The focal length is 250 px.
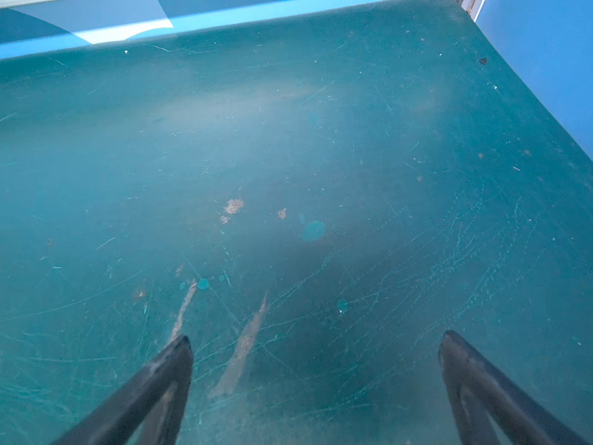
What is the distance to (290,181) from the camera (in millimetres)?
212

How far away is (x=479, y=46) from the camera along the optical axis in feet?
0.88

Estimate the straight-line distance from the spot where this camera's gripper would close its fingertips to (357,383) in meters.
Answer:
0.07

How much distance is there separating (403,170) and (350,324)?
125mm

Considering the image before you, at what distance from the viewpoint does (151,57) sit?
1.016 ft

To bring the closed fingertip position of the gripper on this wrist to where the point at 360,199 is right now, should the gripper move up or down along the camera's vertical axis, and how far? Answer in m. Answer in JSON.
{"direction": "up", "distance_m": 0.063}

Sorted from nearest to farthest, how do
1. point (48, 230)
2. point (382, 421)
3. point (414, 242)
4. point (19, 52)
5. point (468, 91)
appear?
point (382, 421) → point (414, 242) → point (48, 230) → point (468, 91) → point (19, 52)

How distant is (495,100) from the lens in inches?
9.07

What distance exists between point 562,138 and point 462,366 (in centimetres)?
24.7

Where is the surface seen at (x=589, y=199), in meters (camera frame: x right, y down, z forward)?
(0.226, -0.016, 0.179)

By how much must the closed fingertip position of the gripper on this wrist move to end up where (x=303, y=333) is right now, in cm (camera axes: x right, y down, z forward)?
(0.1, 2.0, 6.5)

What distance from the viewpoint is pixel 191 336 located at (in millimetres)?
169

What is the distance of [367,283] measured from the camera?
6.71 inches

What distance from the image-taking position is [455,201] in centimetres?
18.9

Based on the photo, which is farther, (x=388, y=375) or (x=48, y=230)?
(x=48, y=230)

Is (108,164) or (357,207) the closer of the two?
(357,207)

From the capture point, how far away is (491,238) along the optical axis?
0.572 ft

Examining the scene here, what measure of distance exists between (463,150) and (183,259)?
9.74 inches

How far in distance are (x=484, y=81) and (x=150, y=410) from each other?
0.35 m

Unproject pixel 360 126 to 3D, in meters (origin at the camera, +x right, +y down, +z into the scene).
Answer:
(0.062, -0.087, 0.231)

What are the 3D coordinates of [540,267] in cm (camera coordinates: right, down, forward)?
(16.7, 2.8, 16.3)

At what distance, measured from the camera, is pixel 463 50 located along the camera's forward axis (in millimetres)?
266

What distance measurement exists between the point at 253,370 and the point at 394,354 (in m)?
0.09

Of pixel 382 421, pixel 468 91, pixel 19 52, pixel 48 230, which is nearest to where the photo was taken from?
pixel 382 421

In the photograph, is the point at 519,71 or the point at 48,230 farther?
the point at 519,71

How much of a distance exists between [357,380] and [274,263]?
85mm

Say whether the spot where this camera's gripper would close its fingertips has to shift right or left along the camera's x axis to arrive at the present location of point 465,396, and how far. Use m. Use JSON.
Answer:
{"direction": "right", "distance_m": 0.051}
